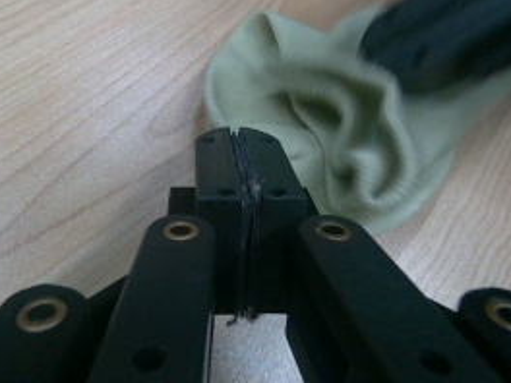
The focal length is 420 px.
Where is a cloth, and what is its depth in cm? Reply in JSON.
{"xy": [368, 138], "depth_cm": 9.9}
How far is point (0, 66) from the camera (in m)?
0.119
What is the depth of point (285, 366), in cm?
9.5
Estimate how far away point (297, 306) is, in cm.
7.2
